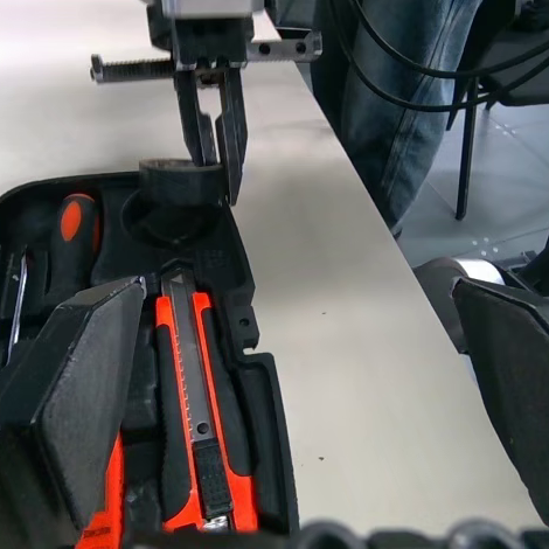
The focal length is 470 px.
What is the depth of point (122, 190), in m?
0.286
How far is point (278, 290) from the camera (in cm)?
27.1
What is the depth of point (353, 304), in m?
0.268
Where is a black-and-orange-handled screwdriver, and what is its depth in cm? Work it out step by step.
Position in the image: (74, 240)
Edges: (51, 246), (96, 251)
Apparent size = √((96 − 51)² + (251 − 246)²) = 45 px
Real size ≈ 2.4 cm
Depth = focal length × real size ÷ apparent size = 470 × 2.4 ÷ 45 = 25.1 cm
